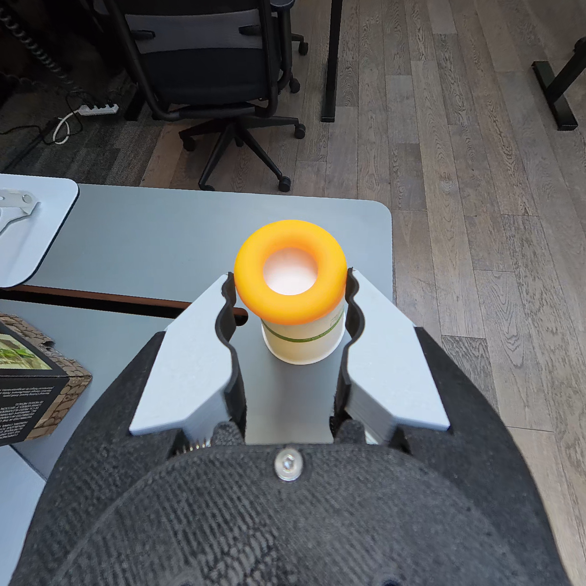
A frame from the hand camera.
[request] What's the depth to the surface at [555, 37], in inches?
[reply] It's 63.5 inches away.
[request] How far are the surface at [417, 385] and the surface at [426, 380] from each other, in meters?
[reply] It comes to 0.004 meters.
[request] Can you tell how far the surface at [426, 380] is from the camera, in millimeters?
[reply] Maybe 72 millimeters.
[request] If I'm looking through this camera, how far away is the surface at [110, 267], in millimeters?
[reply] Around 299 millimeters.
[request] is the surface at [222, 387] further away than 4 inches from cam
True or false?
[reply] false
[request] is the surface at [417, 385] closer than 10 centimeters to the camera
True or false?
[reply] true
